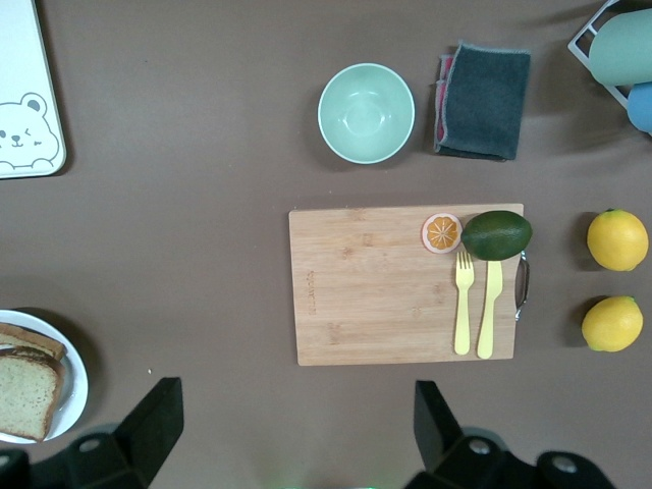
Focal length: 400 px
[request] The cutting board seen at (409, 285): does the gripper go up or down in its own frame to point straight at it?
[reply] Down.
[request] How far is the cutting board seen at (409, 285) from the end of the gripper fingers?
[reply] Roughly 42.8 centimetres.
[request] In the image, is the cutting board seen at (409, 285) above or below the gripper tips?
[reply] Above.
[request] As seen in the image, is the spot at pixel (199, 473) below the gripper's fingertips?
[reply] Yes.
